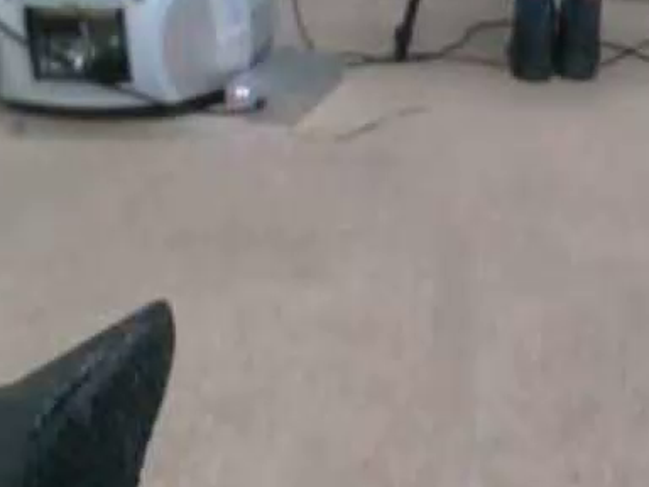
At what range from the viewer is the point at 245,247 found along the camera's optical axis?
1.171 meters

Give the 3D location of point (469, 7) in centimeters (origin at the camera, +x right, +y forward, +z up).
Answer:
(35.5, 201.3, 43.1)

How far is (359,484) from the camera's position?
80.5 cm

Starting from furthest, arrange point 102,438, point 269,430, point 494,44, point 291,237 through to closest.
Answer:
point 494,44 > point 291,237 > point 269,430 > point 102,438

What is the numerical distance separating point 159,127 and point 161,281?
1.468 feet

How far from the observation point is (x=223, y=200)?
1282 mm

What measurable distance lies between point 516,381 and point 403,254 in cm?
27.0

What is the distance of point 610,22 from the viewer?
6.323 feet

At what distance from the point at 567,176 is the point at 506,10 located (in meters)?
0.768

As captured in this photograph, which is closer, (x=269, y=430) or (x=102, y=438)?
(x=102, y=438)

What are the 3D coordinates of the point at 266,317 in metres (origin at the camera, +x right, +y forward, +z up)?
(-0.068, 1.036, -0.069)

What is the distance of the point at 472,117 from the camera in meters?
1.497

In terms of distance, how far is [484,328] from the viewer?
0.991 metres

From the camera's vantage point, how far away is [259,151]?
4.653 feet

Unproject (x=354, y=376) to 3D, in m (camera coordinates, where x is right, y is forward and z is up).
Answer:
(0.035, 0.936, -0.113)

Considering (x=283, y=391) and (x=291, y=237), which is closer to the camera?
(x=283, y=391)

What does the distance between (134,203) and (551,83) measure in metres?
0.832

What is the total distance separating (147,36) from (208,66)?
0.112 m

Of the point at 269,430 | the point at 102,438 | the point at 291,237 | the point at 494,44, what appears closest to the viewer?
the point at 102,438

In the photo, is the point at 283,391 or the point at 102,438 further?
the point at 283,391

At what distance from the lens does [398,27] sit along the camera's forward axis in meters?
1.767

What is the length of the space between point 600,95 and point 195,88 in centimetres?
76.5

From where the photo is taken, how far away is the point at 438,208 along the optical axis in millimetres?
1236
